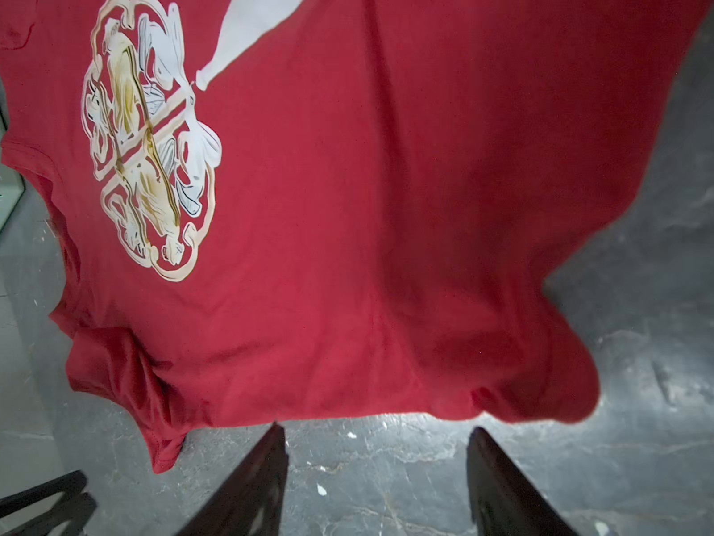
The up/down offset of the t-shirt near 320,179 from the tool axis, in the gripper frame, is 6 cm up.
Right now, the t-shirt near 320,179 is 12 cm from the gripper tips.
